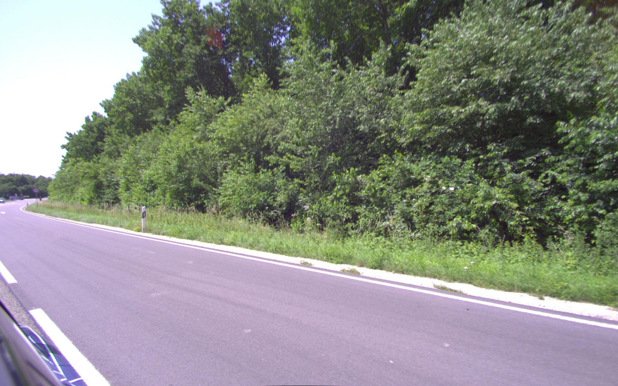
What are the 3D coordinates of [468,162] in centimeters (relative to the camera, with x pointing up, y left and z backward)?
(87, -504, -982)

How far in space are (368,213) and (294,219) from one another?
3887 millimetres

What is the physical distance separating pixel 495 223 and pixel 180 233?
10.4 metres

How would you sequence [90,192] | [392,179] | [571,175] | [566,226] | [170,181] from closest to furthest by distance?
[571,175] < [566,226] < [392,179] < [170,181] < [90,192]

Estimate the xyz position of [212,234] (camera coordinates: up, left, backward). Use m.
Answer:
(-1.41, 3.16, -11.02)

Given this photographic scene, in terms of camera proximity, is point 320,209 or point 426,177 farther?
point 320,209

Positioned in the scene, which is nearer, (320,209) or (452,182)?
(452,182)

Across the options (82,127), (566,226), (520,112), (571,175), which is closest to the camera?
(571,175)

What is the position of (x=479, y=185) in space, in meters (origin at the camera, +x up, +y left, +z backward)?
(0.18, -5.09, -9.33)

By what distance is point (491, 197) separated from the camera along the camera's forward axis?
28.5 ft

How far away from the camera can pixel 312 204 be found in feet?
45.0

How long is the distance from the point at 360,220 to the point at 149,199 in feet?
55.8

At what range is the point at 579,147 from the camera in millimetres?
9269

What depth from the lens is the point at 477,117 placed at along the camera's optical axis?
33.4 feet

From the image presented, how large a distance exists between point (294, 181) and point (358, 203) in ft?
12.4

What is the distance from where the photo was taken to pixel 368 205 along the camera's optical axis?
485 inches

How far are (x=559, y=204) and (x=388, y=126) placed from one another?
6.21 meters

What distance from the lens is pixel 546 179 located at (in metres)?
9.46

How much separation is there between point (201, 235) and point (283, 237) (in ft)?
10.3

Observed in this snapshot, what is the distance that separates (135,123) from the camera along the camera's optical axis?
4622 cm

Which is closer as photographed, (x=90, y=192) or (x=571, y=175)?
(x=571, y=175)

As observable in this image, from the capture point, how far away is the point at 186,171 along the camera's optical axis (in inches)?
766

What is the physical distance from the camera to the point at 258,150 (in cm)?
1632
